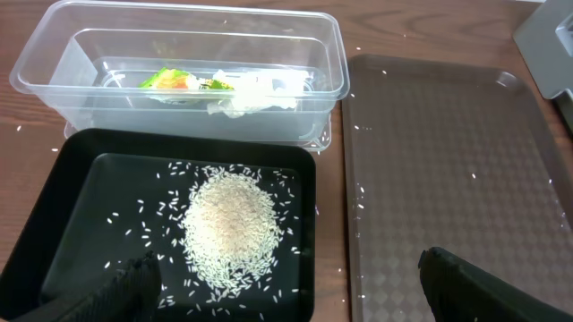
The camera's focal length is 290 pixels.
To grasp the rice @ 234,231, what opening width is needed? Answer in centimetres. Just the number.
10.4
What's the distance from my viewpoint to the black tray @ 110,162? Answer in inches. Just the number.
13.5
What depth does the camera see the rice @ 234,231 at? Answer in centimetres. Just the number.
31.4
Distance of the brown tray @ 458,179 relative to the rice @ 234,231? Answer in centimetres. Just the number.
29.3
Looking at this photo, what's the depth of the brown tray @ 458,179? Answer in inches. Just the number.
14.9
